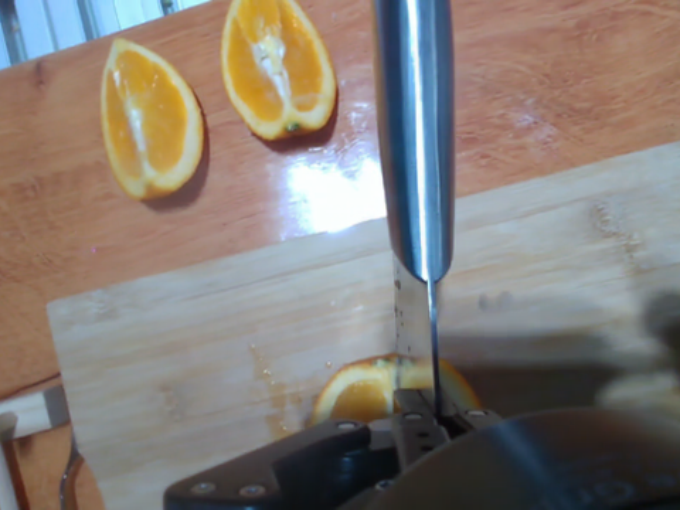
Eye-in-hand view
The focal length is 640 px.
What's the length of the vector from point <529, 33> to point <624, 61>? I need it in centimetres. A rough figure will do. 5 cm
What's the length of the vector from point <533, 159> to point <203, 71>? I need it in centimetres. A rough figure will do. 18 cm
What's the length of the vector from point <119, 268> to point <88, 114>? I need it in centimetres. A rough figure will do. 8 cm
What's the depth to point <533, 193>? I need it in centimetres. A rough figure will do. 31 cm
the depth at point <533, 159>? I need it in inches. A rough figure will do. 13 in
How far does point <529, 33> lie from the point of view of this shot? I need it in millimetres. 325 mm
